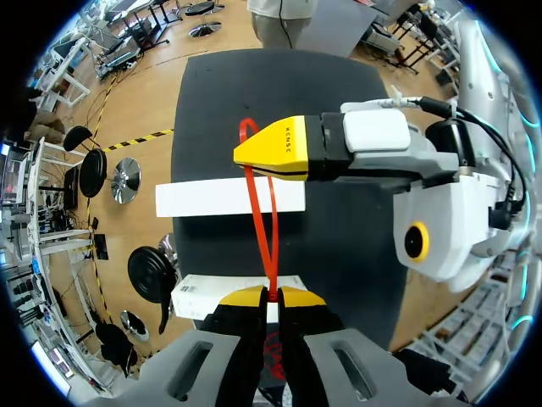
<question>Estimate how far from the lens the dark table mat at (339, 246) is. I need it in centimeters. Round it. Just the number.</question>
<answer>43</answer>
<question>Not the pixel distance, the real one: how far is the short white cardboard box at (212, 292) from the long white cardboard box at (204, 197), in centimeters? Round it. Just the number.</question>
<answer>18</answer>
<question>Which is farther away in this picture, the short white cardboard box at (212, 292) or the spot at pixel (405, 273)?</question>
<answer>spot at pixel (405, 273)</answer>
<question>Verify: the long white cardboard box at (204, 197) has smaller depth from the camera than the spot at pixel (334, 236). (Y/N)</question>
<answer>Y</answer>
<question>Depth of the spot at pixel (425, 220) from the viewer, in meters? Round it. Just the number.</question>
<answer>0.08</answer>
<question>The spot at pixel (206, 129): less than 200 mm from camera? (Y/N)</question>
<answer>N</answer>
